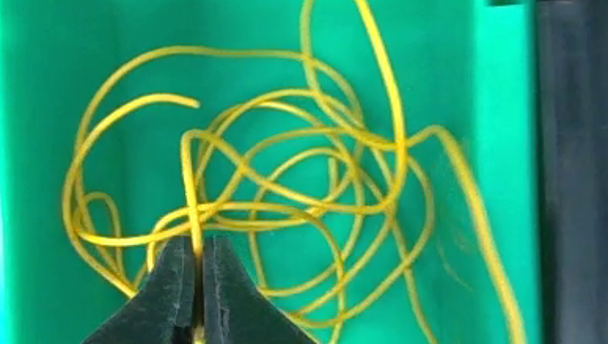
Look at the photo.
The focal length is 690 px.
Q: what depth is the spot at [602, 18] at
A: Looks like 20.9 centimeters.
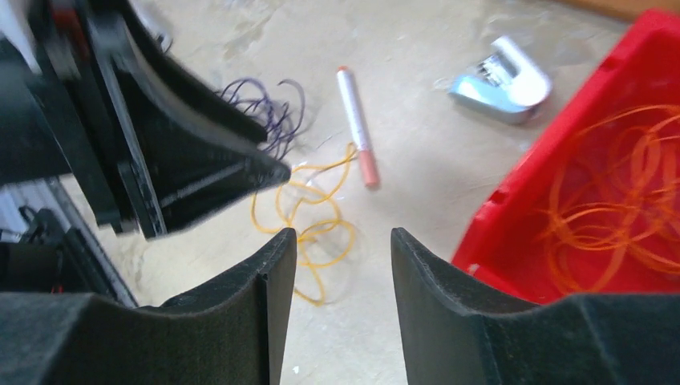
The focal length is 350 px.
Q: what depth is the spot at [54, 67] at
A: Looks like 11.8 centimeters.
